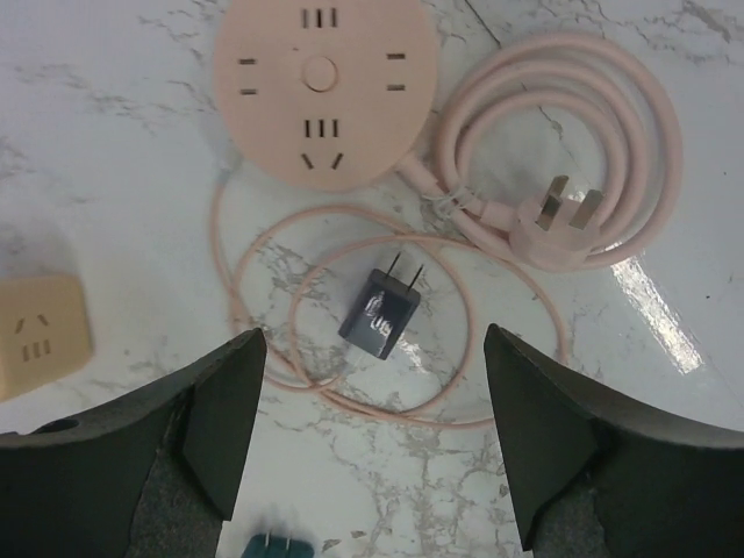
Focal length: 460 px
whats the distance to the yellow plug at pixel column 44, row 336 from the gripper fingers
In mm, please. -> About 193 mm
